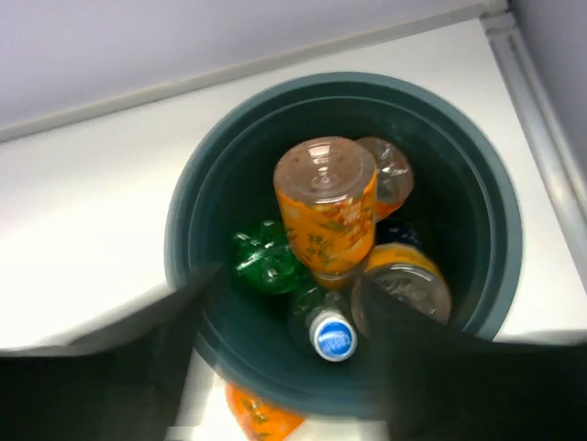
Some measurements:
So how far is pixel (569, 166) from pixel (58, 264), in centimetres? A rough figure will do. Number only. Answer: 73
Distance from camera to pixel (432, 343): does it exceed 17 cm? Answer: no
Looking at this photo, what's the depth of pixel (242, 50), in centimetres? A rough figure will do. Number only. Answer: 56
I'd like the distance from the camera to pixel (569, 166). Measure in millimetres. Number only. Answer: 460
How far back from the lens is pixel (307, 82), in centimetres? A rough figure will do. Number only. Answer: 26
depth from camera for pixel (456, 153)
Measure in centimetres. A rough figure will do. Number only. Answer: 24
